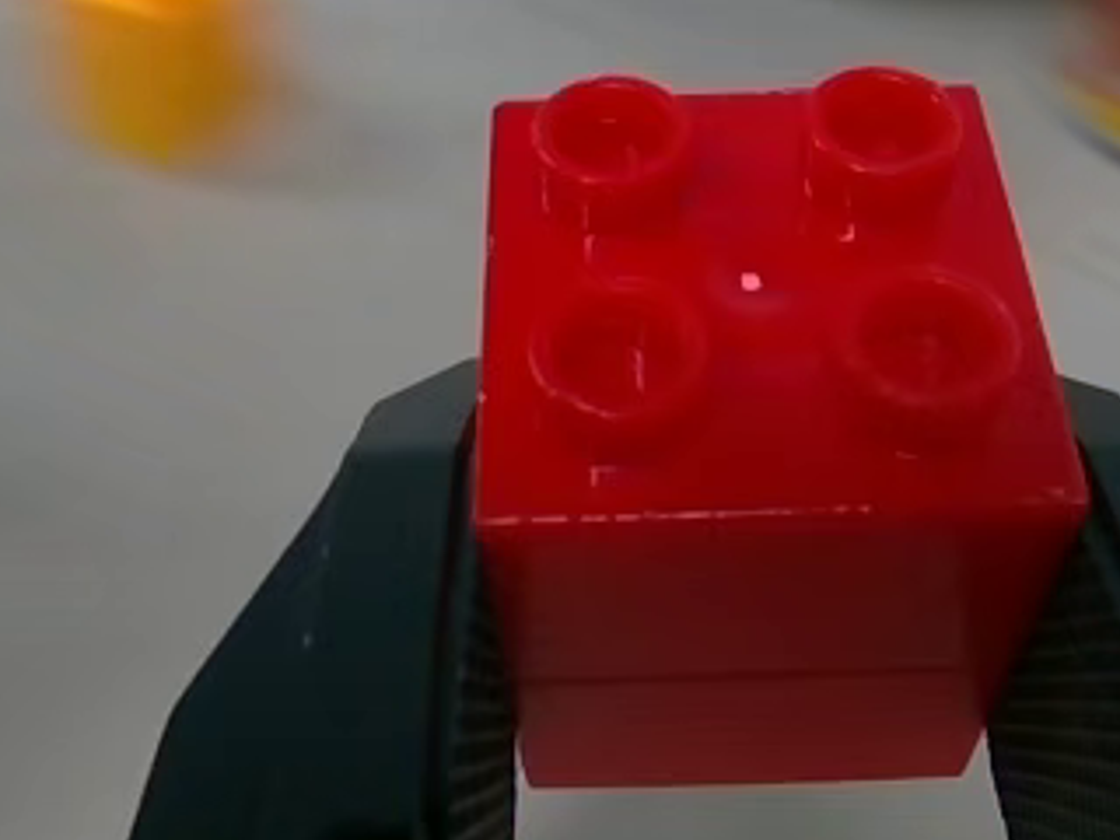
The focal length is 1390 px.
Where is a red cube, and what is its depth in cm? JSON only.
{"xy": [782, 470], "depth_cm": 7.1}
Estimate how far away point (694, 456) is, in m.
0.072
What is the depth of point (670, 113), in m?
0.083
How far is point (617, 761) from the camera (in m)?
0.089
